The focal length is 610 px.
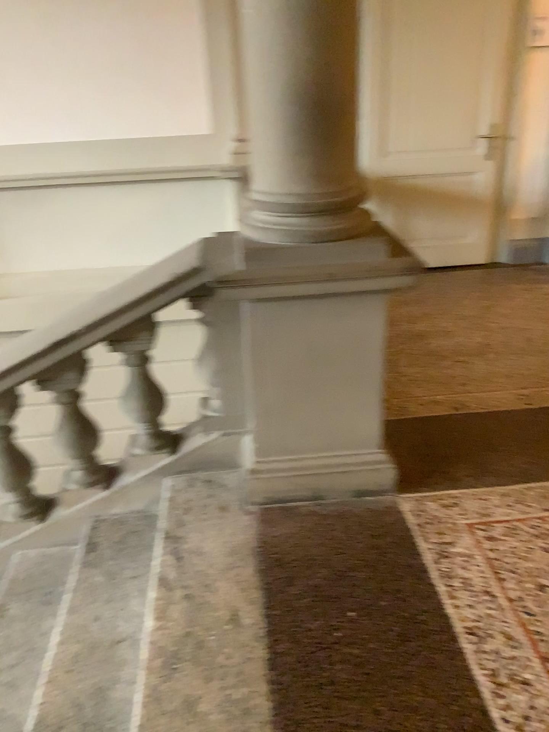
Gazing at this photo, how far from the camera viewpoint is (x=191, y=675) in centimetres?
164

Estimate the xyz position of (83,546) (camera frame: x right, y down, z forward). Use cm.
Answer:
(-78, 77, 250)

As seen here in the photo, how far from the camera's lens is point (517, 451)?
2520 mm

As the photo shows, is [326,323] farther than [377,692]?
Yes

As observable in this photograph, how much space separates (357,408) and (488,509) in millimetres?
602

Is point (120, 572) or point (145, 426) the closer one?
point (120, 572)

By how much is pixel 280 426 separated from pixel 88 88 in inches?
130

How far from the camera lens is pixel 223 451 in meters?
2.49

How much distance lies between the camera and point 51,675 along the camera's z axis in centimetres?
189

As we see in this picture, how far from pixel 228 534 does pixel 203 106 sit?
334cm

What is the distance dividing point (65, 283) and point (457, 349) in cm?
305

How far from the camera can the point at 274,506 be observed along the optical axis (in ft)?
7.48

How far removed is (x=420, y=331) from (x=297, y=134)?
83.4 inches

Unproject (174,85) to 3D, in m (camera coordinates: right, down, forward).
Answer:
(-0.71, -1.94, 4.34)

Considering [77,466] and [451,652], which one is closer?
[451,652]

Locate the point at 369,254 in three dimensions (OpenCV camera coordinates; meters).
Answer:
(0.31, -0.33, 1.95)

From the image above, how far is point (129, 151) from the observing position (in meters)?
4.49

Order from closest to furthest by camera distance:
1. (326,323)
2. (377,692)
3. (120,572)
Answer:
(377,692), (326,323), (120,572)

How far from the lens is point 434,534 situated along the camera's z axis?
82.4 inches

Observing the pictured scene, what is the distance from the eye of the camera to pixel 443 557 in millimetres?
1995

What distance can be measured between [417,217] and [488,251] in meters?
0.65

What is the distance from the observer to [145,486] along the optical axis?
99.6 inches

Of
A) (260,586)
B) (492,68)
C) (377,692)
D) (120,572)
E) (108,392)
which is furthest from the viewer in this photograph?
(492,68)
